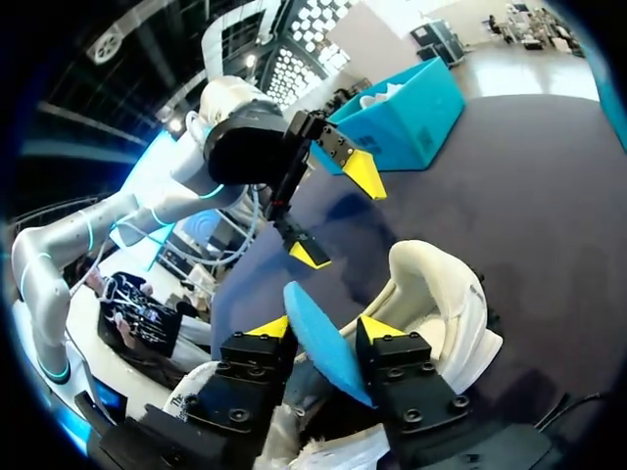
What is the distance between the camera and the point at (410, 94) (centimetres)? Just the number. 26.6
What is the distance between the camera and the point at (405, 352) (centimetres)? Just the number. 7.2
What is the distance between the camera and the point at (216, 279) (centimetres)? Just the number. 434.4
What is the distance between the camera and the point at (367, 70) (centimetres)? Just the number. 418.1
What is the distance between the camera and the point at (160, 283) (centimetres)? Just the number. 306.0
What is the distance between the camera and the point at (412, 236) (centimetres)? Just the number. 25.8
